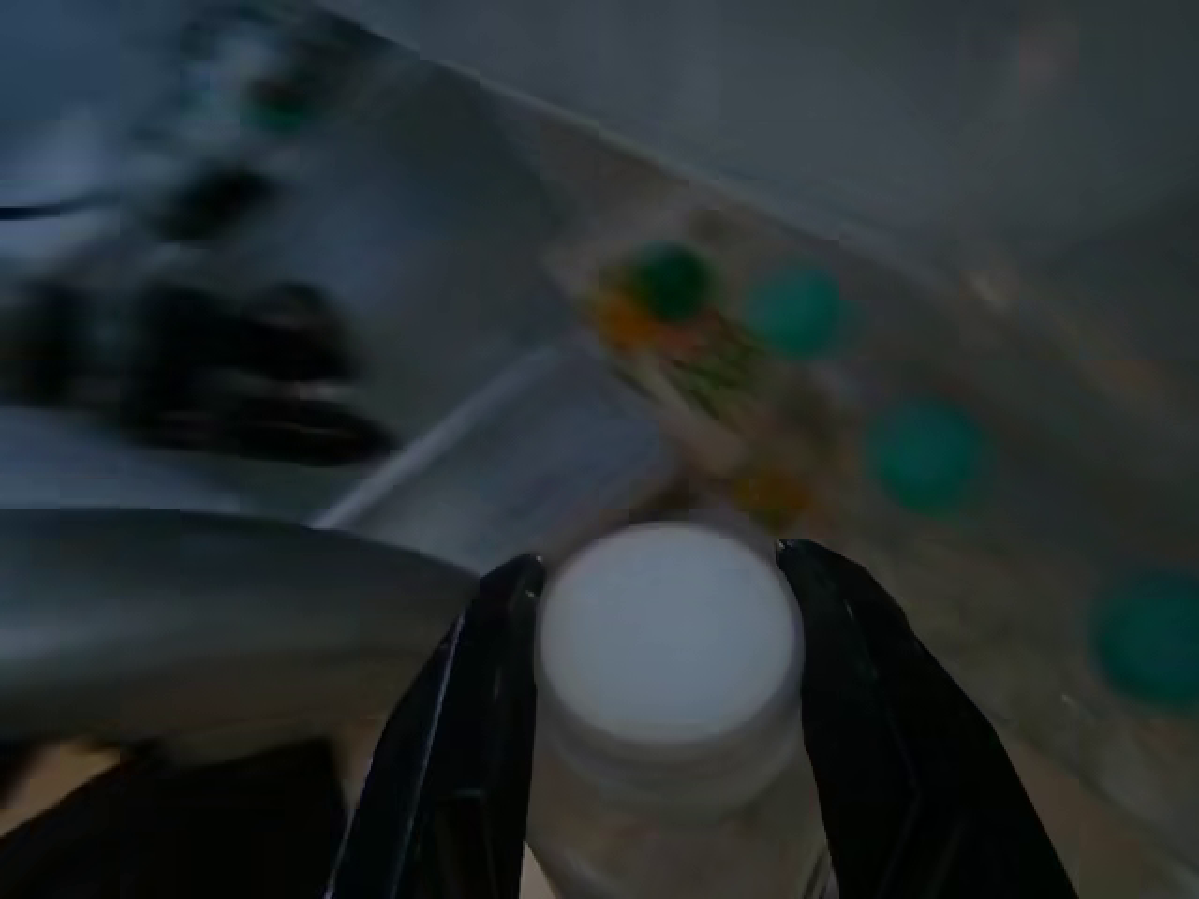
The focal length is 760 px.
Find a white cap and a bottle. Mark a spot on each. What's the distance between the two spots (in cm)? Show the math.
White cap: pixel (671, 628), depth: about 9.0 cm
Bottle: pixel (671, 772), depth: about 8.5 cm
Offset across the image: about 1.5 cm
Depth offset = 9.0 - 8.5 = 0.5 cm
Straight-line distance = sqrt(offset across the image^2 + depth offset^2) = sqrt(1.5^2 + 0.5^2) = 1.6 cm
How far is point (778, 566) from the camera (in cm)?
10.2
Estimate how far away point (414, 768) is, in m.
0.070
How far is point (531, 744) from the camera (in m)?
0.085
